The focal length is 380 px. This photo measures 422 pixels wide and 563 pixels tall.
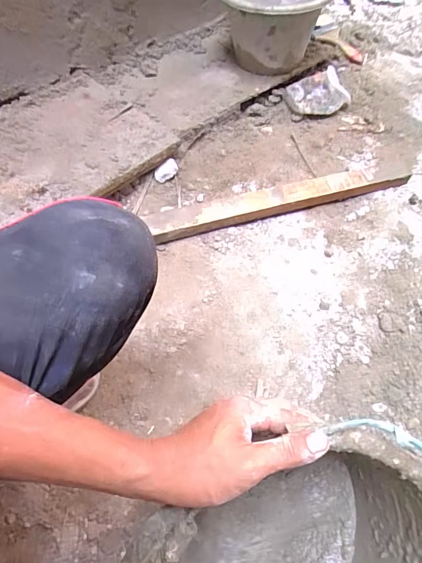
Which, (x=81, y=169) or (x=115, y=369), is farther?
(x=81, y=169)

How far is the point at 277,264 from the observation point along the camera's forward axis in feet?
2.263

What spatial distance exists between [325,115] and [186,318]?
57.6cm

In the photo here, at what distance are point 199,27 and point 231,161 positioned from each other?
0.401 m

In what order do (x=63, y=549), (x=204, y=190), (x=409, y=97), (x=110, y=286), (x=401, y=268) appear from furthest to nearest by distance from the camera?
(x=409, y=97)
(x=204, y=190)
(x=401, y=268)
(x=63, y=549)
(x=110, y=286)

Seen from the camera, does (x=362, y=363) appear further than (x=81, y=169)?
No

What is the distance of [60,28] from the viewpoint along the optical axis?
80.5 centimetres

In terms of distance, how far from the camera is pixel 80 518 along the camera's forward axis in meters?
0.525

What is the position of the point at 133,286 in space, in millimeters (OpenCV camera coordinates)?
(-62, 4, 305)

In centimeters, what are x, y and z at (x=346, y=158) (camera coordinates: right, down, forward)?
(29.4, -26.7, 81.9)

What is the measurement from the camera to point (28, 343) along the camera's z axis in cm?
29.8

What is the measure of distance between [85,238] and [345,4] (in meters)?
1.144

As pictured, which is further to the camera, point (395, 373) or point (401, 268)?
point (401, 268)

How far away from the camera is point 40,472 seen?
264mm

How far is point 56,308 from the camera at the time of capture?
0.956 ft

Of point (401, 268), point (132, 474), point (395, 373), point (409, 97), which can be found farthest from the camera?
point (409, 97)

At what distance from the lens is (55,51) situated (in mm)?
828

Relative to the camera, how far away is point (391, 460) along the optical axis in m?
0.299

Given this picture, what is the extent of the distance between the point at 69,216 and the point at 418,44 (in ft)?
3.666

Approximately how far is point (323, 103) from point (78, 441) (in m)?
0.857

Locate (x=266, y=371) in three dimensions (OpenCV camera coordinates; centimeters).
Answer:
(9.0, 14.6, 61.2)

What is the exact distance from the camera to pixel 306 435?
0.282m

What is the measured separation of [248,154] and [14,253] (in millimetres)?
628
